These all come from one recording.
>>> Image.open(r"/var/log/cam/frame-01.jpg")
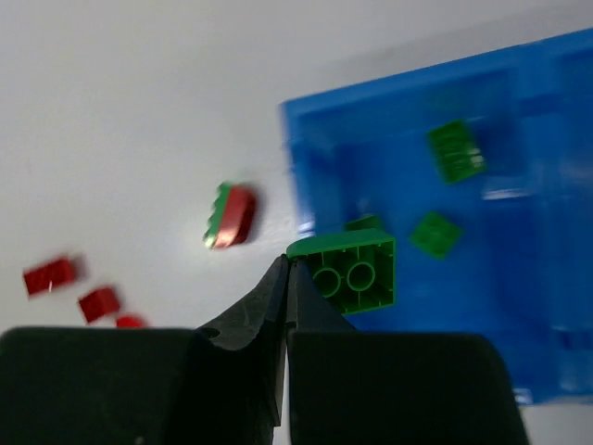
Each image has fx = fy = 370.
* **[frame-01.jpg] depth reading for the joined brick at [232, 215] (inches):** 13.3
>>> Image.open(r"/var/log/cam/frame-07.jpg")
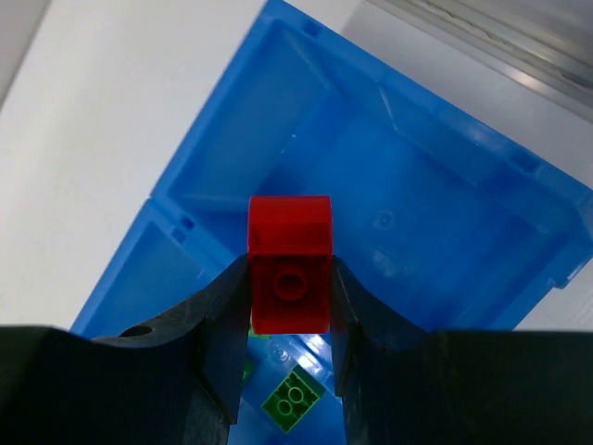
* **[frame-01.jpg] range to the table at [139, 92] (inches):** 15.5
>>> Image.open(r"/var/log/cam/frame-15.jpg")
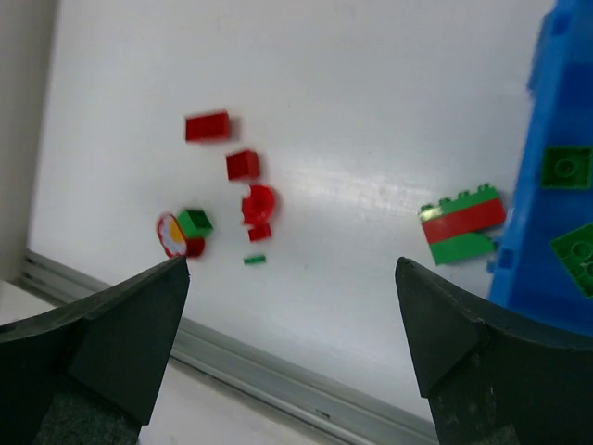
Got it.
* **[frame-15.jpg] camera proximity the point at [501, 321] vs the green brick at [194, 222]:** point at [501, 321]
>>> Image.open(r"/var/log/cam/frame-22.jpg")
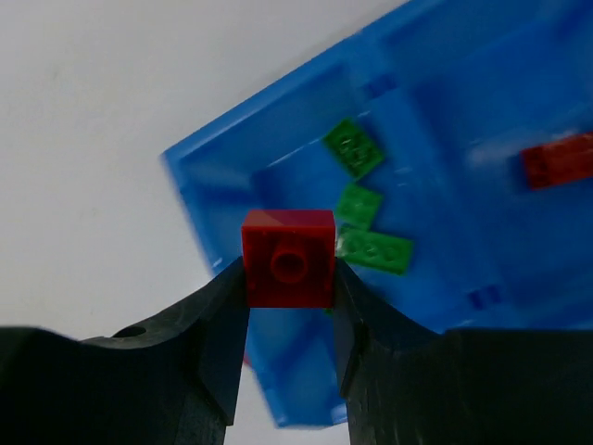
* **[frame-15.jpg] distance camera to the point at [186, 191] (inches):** 18.7
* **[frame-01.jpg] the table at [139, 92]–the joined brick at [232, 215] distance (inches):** 7.2
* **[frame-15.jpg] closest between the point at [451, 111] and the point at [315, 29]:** point at [451, 111]
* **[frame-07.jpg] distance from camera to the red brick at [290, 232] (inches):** 5.4
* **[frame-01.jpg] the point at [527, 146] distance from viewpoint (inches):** 8.5
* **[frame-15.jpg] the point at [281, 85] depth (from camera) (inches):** 16.2
